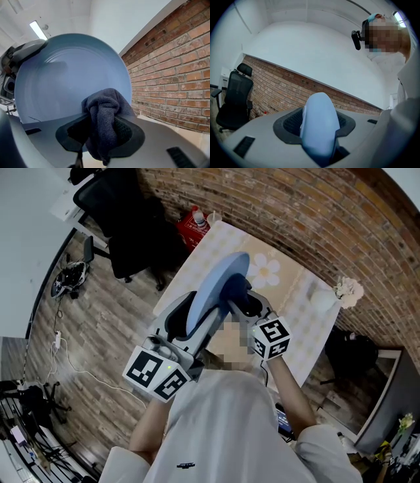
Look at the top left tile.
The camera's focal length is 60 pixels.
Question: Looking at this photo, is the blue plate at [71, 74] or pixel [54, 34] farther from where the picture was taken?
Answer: Pixel [54, 34] is the farther one.

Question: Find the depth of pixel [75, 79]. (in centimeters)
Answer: Around 13.6 centimeters.

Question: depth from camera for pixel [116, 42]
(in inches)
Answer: 26.3 inches.

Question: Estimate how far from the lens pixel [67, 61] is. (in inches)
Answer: Looks like 5.2 inches.

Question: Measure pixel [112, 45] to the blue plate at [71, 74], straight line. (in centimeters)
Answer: About 85.9 centimeters, straight-line.

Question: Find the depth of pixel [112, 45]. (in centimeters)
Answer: 78.2 centimeters or so.

